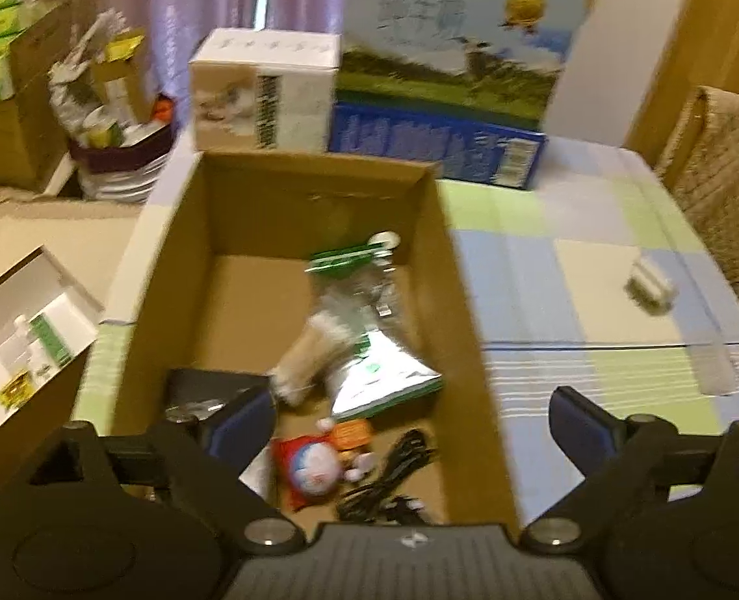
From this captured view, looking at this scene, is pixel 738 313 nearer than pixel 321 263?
No

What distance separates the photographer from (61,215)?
885 mm

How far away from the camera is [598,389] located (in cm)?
44.4

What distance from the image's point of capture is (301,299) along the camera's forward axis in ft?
1.546

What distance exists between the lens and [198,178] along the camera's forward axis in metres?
0.394

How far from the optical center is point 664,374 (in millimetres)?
462

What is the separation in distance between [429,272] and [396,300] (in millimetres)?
64

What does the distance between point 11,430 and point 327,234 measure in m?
0.485

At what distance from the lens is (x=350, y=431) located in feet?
1.126

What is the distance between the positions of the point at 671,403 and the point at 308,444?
37.8cm

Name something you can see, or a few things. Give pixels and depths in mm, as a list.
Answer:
- green-topped bag (349, 263): 477 mm
- milk carton case (459, 39): 497 mm
- white box (264, 97): 558 mm
- red cartoon-cat toy pack (313, 468): 315 mm
- smaller open box (4, 357): 640 mm
- open cardboard box (459, 308): 337 mm

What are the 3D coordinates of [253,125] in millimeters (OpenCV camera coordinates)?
(-154, -223, 587)

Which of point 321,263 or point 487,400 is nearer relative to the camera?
point 487,400

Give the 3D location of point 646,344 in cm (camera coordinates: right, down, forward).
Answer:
(31.4, 5.5, 48.9)

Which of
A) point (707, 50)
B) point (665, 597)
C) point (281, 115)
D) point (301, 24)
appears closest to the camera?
point (665, 597)

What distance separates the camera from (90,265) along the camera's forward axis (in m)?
0.804

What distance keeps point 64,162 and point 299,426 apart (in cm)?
112.5

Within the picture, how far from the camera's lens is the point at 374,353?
1.255 ft
